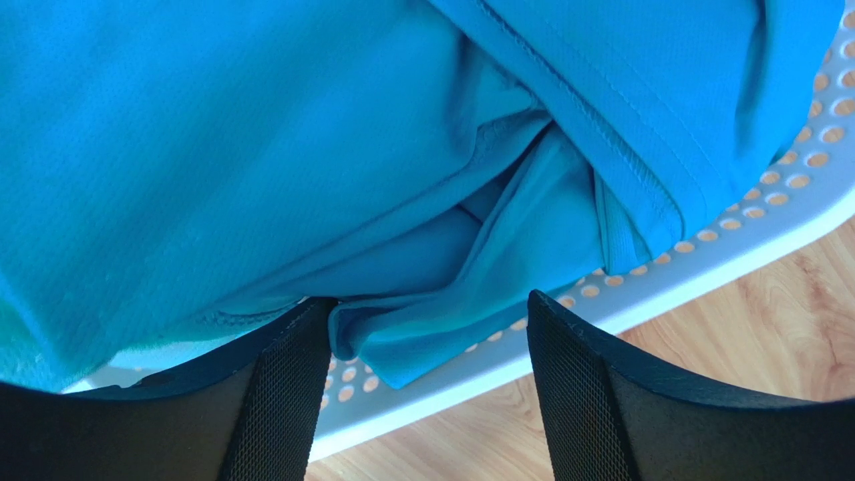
Q: Estimate the camera's range to the teal cloth seen at column 556, row 149. Roughly is fine.
A: 152 mm
Q: Does the teal cloth seen at column 556, row 149 sit on the left-hand side of the gripper in this picture?
A: no
